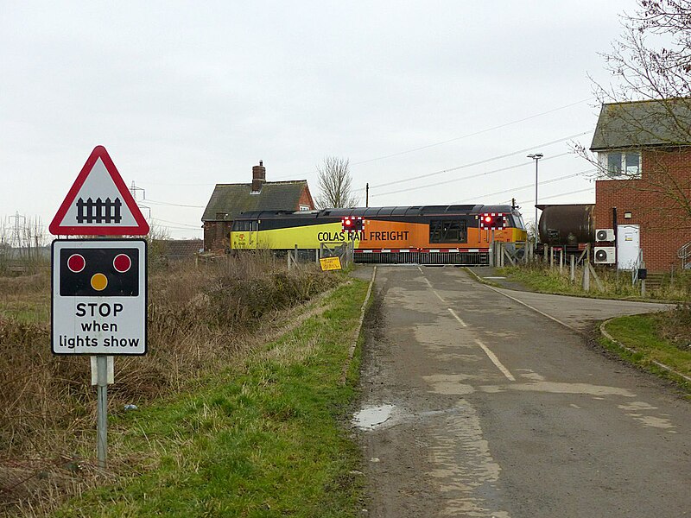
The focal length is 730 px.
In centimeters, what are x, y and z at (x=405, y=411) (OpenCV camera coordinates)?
(77, 196, 946)

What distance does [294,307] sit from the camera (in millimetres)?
24812

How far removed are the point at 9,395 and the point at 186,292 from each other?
45.2ft

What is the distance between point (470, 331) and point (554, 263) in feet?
65.1

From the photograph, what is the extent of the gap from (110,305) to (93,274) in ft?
0.88

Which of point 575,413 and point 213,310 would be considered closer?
point 575,413

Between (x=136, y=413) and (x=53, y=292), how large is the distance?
481 cm

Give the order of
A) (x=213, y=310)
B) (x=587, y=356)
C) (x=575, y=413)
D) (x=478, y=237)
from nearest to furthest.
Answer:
(x=575, y=413), (x=587, y=356), (x=213, y=310), (x=478, y=237)

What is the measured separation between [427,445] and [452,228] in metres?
38.7

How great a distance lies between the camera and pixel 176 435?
7602 millimetres

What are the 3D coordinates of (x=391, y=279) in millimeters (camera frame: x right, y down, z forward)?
(2088, 917, 33188)

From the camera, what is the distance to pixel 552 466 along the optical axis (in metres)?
6.93

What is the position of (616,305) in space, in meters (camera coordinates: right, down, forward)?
(8.70, 1.48, 23.59)

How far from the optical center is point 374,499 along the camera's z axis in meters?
6.01

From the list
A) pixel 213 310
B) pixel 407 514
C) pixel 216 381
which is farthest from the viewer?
pixel 213 310

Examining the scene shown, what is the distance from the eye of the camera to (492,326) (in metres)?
18.0

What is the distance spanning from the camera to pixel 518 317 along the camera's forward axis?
65.5ft

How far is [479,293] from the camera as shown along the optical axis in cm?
2714

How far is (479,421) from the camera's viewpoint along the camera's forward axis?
883cm

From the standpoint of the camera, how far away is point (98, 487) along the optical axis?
5.96m

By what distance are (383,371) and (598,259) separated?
23219 millimetres

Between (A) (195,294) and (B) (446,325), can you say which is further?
(A) (195,294)

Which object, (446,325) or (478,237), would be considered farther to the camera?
(478,237)
